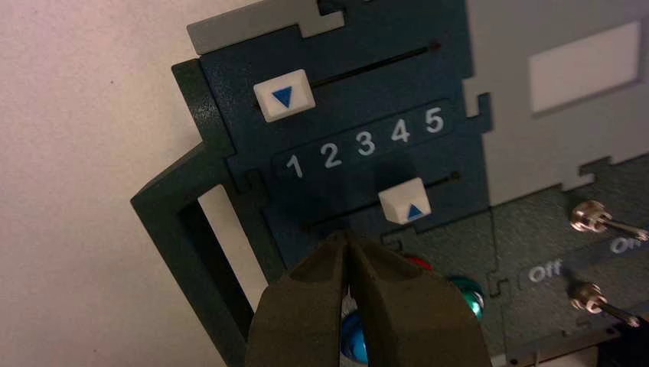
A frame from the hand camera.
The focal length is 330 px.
Input: To push the bottom slider at x=405, y=203 away from the top slider at x=283, y=95, should I put my hand on the left or right side of the bottom slider at x=405, y=203, as seen from the camera?
Output: Left
Input: The bottom slider at x=405, y=203 is not as close as the top slider at x=283, y=95 to which side edge of the photo, left or right?
Output: Left
Input: Scanning this photo from bottom to top, which do you reach first, the bottom slider at x=405, y=203 or the top slider at x=283, y=95?
Output: The bottom slider
